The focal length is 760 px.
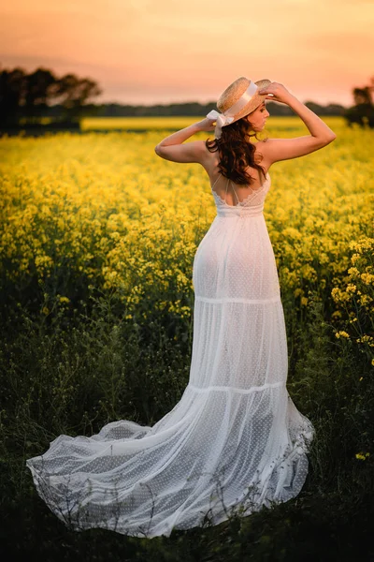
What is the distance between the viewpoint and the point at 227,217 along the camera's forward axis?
14.6 feet

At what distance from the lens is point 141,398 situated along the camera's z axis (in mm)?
5637

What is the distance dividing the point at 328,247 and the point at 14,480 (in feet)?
11.4

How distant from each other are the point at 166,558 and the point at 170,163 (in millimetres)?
13669

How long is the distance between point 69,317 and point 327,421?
3.47m

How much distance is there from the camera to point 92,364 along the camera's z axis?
579cm

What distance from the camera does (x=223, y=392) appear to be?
4480mm

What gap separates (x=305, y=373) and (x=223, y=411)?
3.71 ft

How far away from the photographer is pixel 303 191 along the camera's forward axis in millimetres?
8406

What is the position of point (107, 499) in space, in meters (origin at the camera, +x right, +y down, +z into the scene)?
(-0.45, 1.22, 4.29)

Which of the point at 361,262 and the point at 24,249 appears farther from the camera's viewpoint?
the point at 24,249

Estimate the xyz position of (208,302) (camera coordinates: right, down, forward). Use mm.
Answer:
(130, 125, 4539)

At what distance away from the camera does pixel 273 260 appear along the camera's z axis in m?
4.50

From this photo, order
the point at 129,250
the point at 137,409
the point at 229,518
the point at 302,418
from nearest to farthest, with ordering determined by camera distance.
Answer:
1. the point at 229,518
2. the point at 302,418
3. the point at 137,409
4. the point at 129,250

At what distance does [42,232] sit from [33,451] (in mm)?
3484

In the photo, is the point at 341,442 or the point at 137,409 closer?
the point at 341,442

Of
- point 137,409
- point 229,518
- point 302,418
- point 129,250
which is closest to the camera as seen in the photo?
point 229,518

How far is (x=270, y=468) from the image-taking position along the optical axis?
438cm

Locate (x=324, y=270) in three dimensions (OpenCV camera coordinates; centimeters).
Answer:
(123, -10, 681)

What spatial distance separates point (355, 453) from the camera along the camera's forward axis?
455cm

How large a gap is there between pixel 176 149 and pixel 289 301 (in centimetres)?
237

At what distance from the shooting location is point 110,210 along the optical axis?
880 centimetres

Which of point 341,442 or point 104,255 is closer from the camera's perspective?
point 341,442
